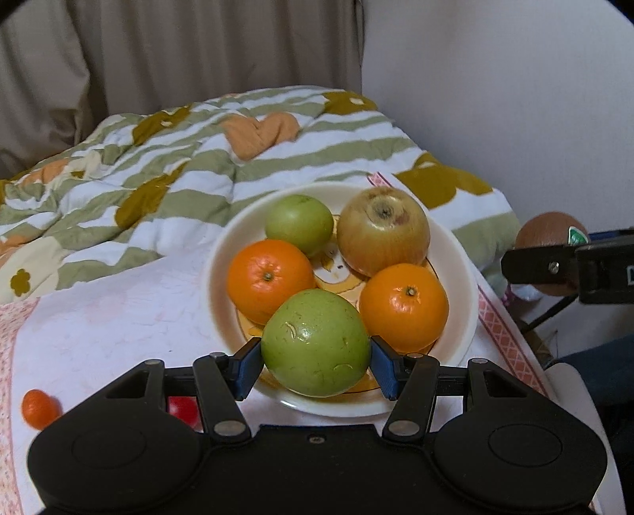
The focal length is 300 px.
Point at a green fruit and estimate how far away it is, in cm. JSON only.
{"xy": [316, 342], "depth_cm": 12.2}
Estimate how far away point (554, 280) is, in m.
0.096
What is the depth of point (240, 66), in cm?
98.3
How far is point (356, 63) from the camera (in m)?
1.014
